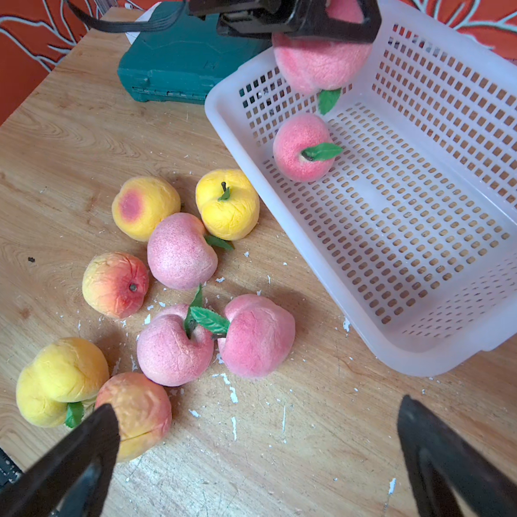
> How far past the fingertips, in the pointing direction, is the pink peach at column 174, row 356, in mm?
135 millimeters.
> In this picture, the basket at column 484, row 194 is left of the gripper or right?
Right.
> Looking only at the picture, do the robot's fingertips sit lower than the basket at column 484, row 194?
Yes.
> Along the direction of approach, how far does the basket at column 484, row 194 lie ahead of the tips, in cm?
26.6 centimeters.
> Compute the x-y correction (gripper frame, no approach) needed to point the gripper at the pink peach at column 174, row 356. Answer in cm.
7.9 centimeters left and 11.0 centimeters down.
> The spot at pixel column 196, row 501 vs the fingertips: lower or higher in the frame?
Lower.
